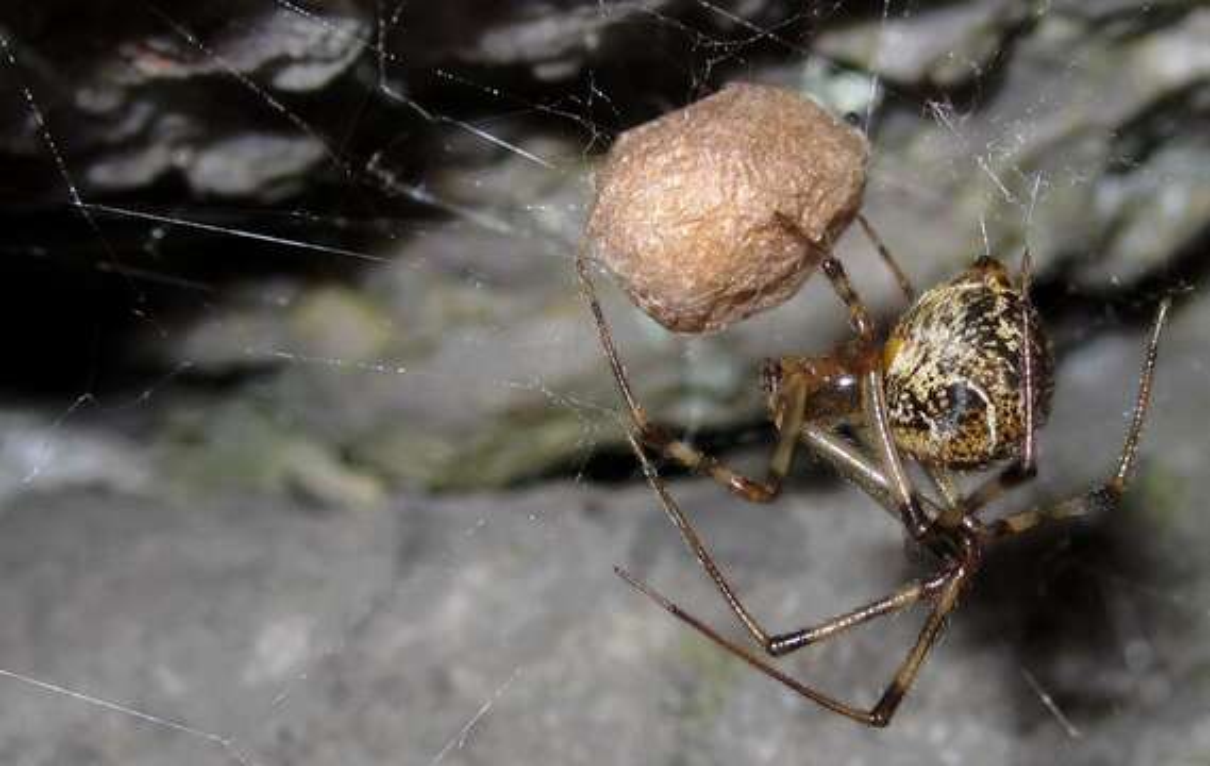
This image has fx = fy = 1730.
Input: Give the depth of the tan egg sac relative to the camera. I need it in millimetres. Answer in a sentence.
Output: From where the picture was taken, the tan egg sac is about 48 millimeters away.
Input: The spot at (568,384) is how far from the camera in millimetres? Answer in a sentence.
Output: The range from the camera to the spot at (568,384) is 65 millimeters.
Input: the depth at the spot at (1183,652) in millimetres? Answer in a sentence.
Output: In this image, the depth of the spot at (1183,652) is roughly 67 millimeters.
Input: What's the distance to the spider at pixel (896,418) from the camera position in millimetres? Answer in a sentence.
Output: The distance from the camera to the spider at pixel (896,418) is 52 millimeters.
Input: From the camera, how far is the spot at (724,441) in millimetres? Answer in a sentence.
Output: The distance from the camera to the spot at (724,441) is 70 millimeters.
Input: How far is the spot at (475,515) from me, looking through this camera in millimetres? Answer in a sentence.
Output: The distance between the camera and the spot at (475,515) comes out to 69 millimeters.
